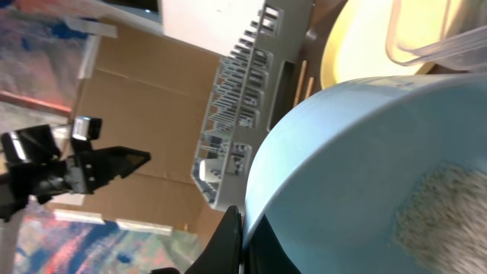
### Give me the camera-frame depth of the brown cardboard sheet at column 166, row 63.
Approximately 107.7 cm.

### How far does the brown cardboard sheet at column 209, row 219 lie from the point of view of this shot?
Roughly 89.5 cm from the viewpoint.

